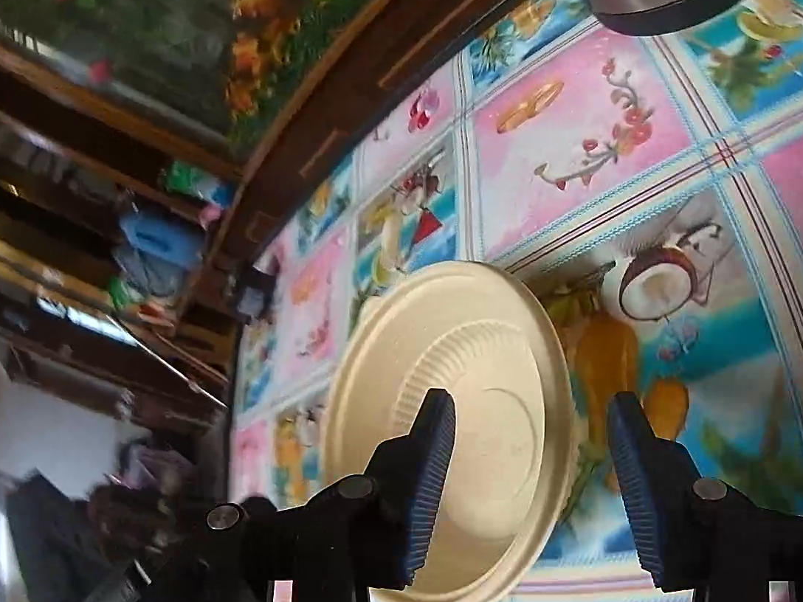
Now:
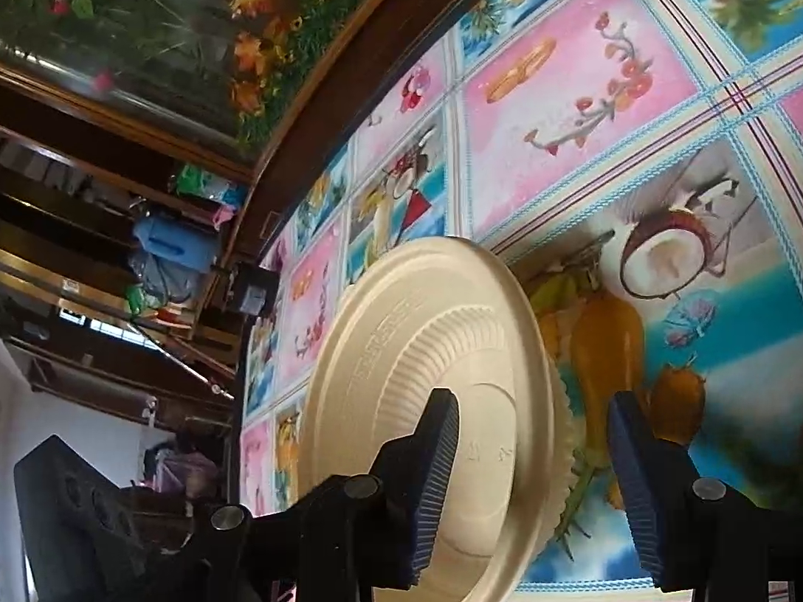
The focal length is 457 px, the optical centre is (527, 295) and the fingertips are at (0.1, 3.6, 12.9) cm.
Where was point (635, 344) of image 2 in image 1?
[631, 357]
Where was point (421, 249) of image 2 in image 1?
[449, 271]
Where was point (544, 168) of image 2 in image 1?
[552, 201]
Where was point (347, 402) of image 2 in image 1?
[367, 406]
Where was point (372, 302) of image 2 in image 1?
[396, 315]
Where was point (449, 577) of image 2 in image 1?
[463, 558]
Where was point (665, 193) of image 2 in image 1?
[660, 233]
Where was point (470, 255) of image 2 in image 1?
[495, 278]
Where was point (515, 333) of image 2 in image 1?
[534, 347]
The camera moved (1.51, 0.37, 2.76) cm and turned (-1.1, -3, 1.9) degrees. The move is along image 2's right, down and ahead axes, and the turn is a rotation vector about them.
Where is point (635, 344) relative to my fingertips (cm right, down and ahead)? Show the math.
Match in image 1: (631, 357)
Lens distortion: small
Corrected for the turn = (631, 357) rotated by (1.1, 3, -1.9) degrees = (658, 345)
Parallax in x = 658 - 635 = 23 px
Pixels from centre = 658 - 527 = 131 px
Depth = (focal length × move right - pixels from centre × move ahead) / parallax = (457 × 1.51 - 131 × 2.76) / 23 = (690.07 - 361.56) / 23 = 328.51 / 23 = 14.3 cm
Right of the camera = (x - centre x) × depth / focal length = (635 - 527) × 14.3 / 457 = 3.4 cm
Down from the camera = (y - centre y) × depth / focal length = (344 - 295) × 14.3 / 457 = 1.5 cm
From the fingertips = (right, down, depth) - fingertips = (3.4, 1.5, 14.3) - (0.1, 3.6, 12.9) = (3.3, -2.1, 1.4) cm
Would closing now pinch that exact spot? no
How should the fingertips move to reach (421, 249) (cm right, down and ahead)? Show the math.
Match in image 1: (449, 271)
Lens distortion: small
Corrected for the turn = (449, 271) rotated by (1.1, 3, -1.9) degrees = (472, 265)
Parallax in x = 472 - 421 = 51 px
Pixels from centre = 472 - 527 = -55 px
Depth = (focal length × move right - pixels from centre × move ahead) / parallax = (457 × 1.51 - (-55) × 2.76) / 51 = (690.07 - (-151.8)) / 51 = 841.87 / 51 = 16.5 cm
Right of the camera = (x - centre x) × depth / focal length = (421 - 527) × 16.5 / 457 = -3.8 cm
Down from the camera = (y - centre y) × depth / focal length = (249 - 295) × 16.5 / 457 = -1.7 cm
From the fingertips = (right, down, depth) - fingertips = (-3.8, -1.7, 16.5) - (0.1, 3.6, 12.9) = (-3.9, -5.3, 3.6) cm
Would closing now pinch that exact spot? no
